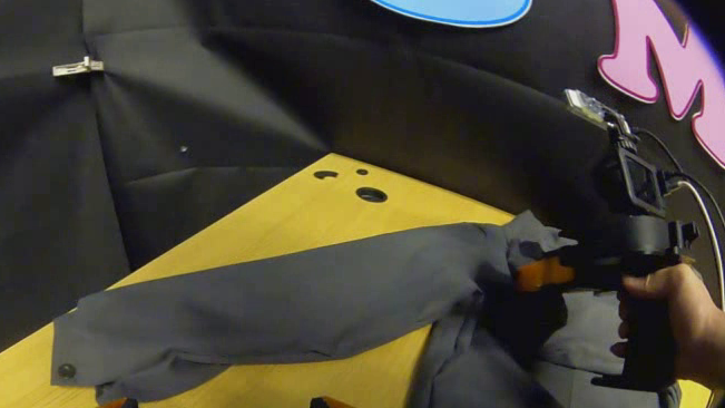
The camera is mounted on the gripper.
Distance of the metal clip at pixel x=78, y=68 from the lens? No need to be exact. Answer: 48 centimetres
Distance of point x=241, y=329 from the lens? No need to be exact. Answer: 29 centimetres
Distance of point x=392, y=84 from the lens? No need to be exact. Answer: 60 centimetres
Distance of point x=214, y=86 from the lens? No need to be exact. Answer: 65 centimetres
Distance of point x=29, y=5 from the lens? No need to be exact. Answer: 34 centimetres
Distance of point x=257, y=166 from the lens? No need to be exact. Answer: 76 centimetres
